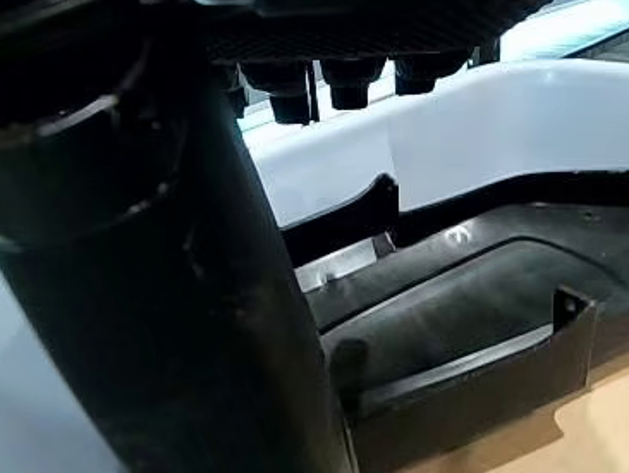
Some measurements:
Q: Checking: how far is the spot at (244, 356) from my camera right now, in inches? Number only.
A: 2.6
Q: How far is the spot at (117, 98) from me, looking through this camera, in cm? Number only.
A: 5.2
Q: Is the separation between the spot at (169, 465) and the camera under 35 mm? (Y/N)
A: N
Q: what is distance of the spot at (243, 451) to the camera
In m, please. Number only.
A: 0.072
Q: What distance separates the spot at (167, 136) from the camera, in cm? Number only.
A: 5.6
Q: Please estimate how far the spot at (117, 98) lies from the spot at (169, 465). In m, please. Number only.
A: 0.049
